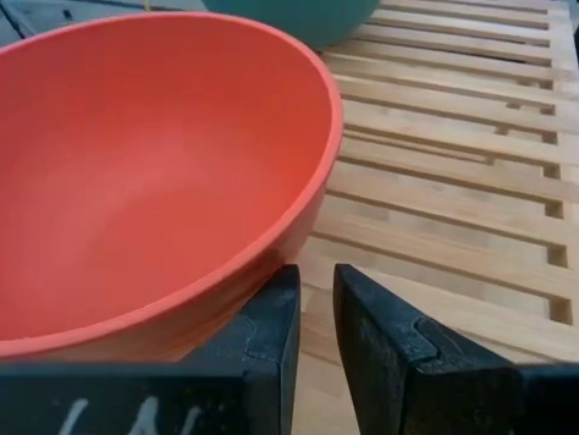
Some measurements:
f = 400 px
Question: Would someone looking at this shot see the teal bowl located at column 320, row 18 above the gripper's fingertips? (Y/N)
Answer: Y.

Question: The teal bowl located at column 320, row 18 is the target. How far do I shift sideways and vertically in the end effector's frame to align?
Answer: Shift 1.1 cm to the right and 8.8 cm up.

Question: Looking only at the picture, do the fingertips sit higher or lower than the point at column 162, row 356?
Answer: In the picture, the fingertips appear higher than the point at column 162, row 356.

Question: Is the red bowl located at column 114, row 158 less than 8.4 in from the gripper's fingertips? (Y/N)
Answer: Y

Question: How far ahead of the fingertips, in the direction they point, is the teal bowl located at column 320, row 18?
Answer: Around 16.6 cm forward.

